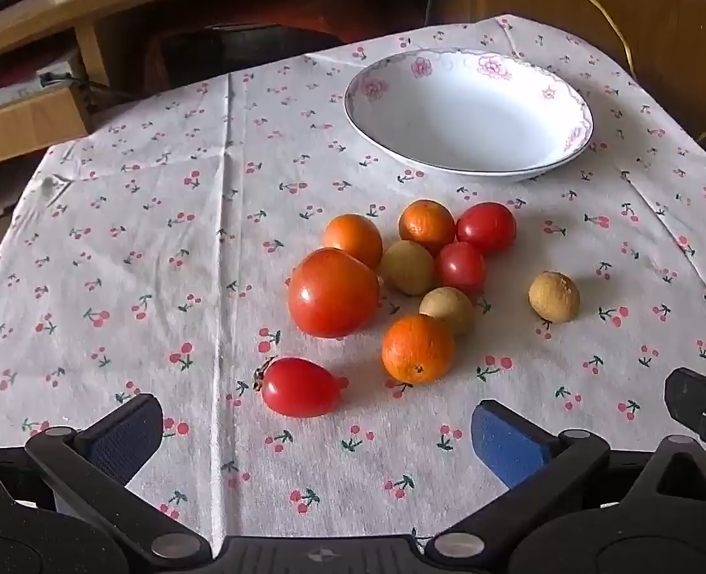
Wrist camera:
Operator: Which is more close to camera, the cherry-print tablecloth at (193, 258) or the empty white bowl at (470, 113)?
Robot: cherry-print tablecloth
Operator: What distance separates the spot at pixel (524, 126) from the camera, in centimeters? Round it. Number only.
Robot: 34
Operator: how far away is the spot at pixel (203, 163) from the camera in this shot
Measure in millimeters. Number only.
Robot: 345
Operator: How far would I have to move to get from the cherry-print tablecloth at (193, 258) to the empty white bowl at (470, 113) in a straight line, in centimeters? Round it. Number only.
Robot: 24
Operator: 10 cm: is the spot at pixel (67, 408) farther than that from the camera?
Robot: yes
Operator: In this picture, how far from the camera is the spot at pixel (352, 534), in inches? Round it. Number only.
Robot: 7
